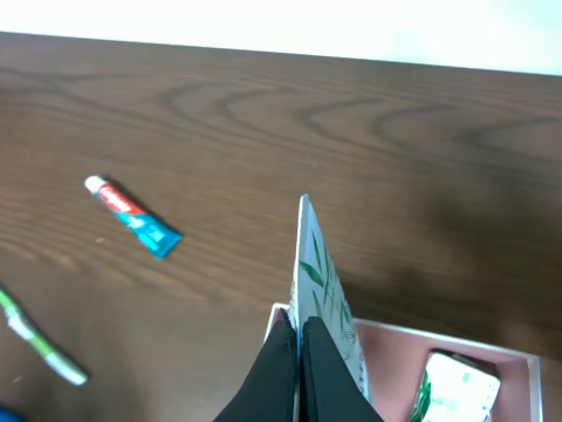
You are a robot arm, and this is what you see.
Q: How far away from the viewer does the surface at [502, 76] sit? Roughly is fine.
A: Estimated at 449 mm.
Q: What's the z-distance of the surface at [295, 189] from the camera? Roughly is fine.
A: 438 mm or so.
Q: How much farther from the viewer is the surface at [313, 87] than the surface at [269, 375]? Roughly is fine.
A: The surface at [313, 87] is farther by 428 mm.
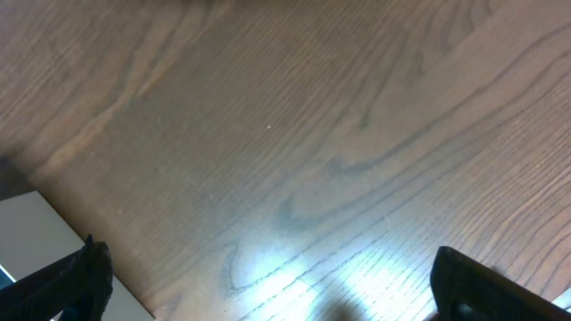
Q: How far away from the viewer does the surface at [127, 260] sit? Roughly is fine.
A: Estimated at 344 mm.
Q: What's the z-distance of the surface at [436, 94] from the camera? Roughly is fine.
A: 328 mm or so.
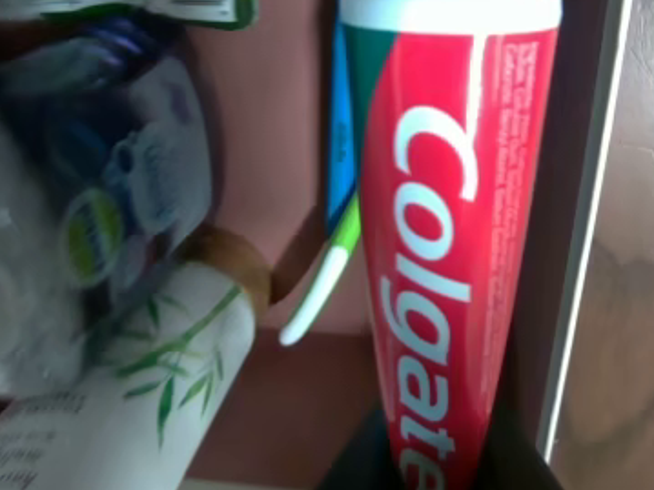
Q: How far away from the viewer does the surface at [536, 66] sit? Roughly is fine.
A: Estimated at 50 mm.
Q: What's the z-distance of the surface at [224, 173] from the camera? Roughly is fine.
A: 229 mm or so.
